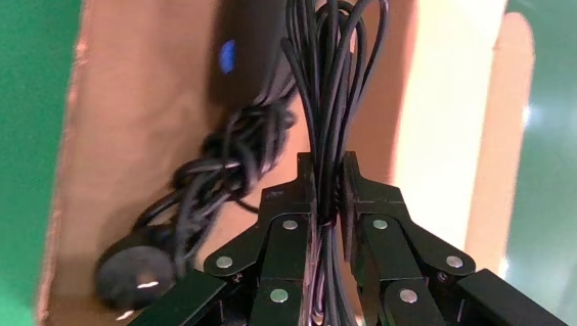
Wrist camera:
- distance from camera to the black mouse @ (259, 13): 24.4 centimeters.
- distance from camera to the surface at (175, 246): 23.3 centimeters.
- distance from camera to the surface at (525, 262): 47.6 centimeters.
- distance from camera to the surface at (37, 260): 21.9 centimeters.
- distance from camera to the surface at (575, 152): 53.1 centimeters.
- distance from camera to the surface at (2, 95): 20.8 centimeters.
